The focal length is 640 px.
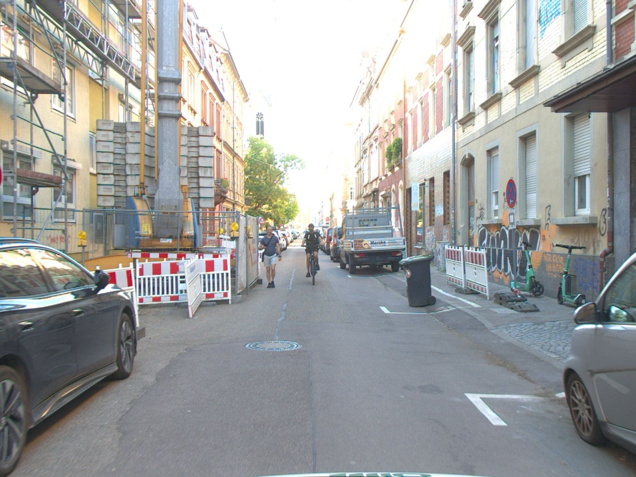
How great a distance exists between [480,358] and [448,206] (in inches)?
690

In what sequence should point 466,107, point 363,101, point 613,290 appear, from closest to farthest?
1. point 613,290
2. point 466,107
3. point 363,101

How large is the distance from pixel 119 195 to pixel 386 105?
2841cm

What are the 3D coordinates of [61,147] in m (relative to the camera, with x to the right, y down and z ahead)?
(-6.74, -2.29, 17.20)

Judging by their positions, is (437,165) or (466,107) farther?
(437,165)

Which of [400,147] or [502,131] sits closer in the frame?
[502,131]

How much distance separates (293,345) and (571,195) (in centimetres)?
771

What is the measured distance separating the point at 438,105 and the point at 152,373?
21720 millimetres

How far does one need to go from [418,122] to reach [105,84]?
15608 mm

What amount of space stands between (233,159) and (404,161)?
87.5 ft

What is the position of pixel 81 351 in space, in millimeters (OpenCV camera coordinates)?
(-2048, 935, 5669)

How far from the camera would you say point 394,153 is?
3664cm

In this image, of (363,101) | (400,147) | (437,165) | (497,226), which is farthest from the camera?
(363,101)

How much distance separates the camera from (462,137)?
74.2 ft

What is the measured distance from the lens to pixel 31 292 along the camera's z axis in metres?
5.18

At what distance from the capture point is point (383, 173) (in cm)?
4528

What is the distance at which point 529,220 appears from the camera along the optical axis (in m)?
15.3

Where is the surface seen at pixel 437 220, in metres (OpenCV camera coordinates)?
(5.04, -0.74, 26.80)

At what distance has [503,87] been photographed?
1791cm

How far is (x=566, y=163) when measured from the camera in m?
13.6

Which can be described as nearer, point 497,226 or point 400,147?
point 497,226

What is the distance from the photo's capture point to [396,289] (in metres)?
18.4

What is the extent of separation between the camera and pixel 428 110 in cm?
2883
